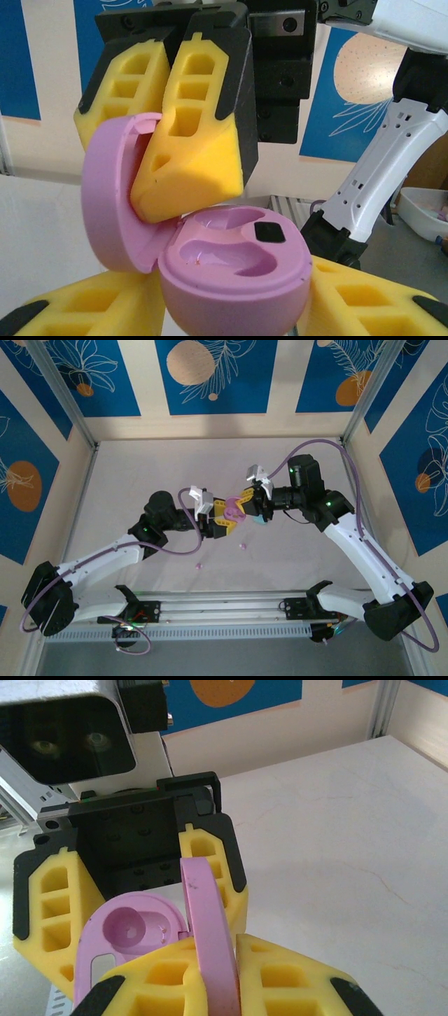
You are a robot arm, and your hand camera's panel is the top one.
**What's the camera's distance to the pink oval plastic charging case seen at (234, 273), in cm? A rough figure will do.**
7 centimetres.

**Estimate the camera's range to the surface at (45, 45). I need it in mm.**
Roughly 608 millimetres.

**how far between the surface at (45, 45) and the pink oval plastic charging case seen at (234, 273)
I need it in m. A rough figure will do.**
Around 0.74 metres, point to point.

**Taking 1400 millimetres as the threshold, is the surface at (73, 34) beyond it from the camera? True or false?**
False

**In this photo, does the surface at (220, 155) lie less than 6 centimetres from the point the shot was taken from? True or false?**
False

